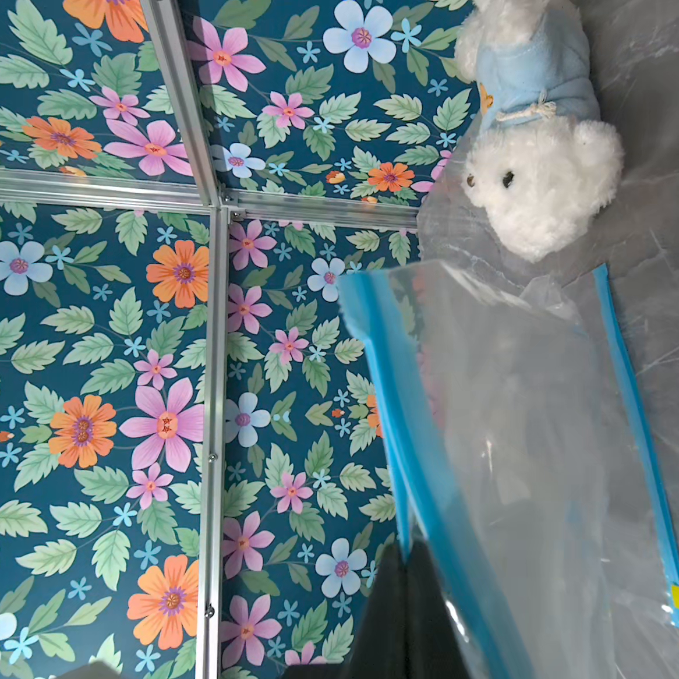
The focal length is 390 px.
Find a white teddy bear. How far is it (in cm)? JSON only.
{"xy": [546, 154], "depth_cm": 30.1}
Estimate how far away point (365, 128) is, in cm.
61.1
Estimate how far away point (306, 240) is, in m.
0.80
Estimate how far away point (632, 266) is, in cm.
32.1
